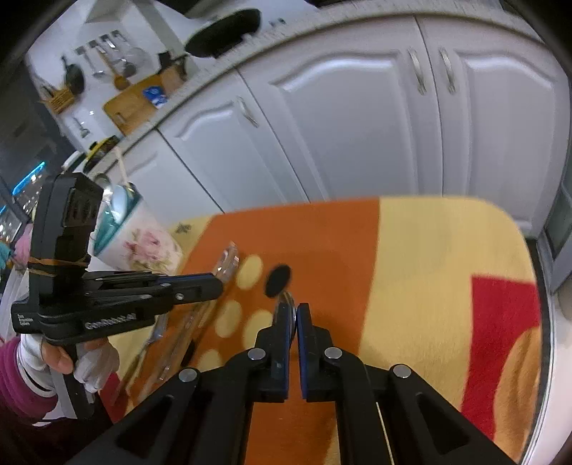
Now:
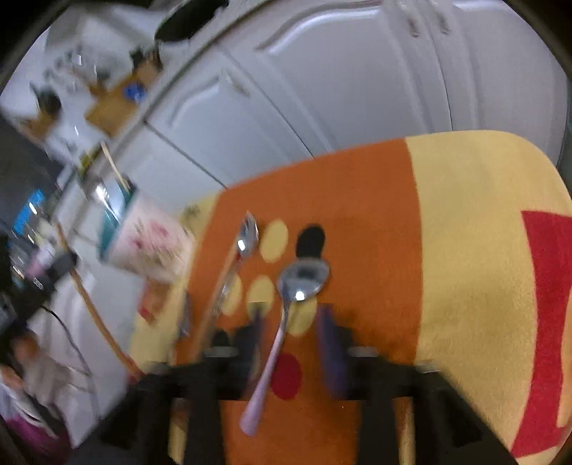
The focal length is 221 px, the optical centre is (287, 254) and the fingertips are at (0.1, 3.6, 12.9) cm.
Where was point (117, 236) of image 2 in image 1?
[114, 236]
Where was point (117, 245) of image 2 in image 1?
[113, 244]
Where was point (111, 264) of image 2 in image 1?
[104, 259]
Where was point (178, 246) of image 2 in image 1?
[167, 258]
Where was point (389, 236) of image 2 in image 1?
[344, 285]
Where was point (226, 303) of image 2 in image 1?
[198, 319]
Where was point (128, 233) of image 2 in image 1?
[124, 236]
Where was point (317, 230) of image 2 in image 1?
[286, 270]
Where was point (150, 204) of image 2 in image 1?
[149, 214]
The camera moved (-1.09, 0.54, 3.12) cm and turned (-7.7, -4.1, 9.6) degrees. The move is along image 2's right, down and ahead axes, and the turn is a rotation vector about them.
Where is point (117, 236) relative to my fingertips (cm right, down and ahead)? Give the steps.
In image 1: (114, 236)
Lens distortion: too large to triangulate
Estimated depth ≈ 19.7 cm
Right of the camera ≈ -19.6 cm
Down from the camera ≈ -2.0 cm
From the fingertips = (right, down, depth) − fingertips = (-19.6, -2.0, 19.7) − (0.1, 3.6, 12.9) = (-19.7, -5.6, 6.8) cm
Between the fingers? no
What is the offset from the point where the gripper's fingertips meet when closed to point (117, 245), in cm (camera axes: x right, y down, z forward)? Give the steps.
In image 1: (113, 244)
Lens distortion: too large to triangulate
Estimated depth ≈ 20.0 cm
Right of the camera ≈ -19.8 cm
Down from the camera ≈ -1.0 cm
From the fingertips = (right, down, depth) − fingertips = (-19.8, -1.0, 20.0) − (0.1, 3.6, 12.9) = (-19.9, -4.6, 7.1) cm
Between the fingers? no
